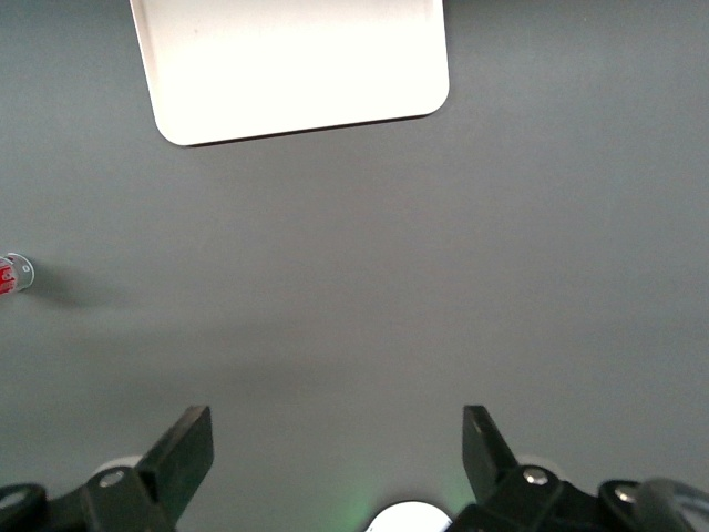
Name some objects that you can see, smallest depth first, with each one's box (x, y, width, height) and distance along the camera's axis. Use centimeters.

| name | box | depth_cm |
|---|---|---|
| white tray | [131, 0, 318, 145] | 53.4 |
| red and silver can | [0, 253, 34, 42] | 56.7 |

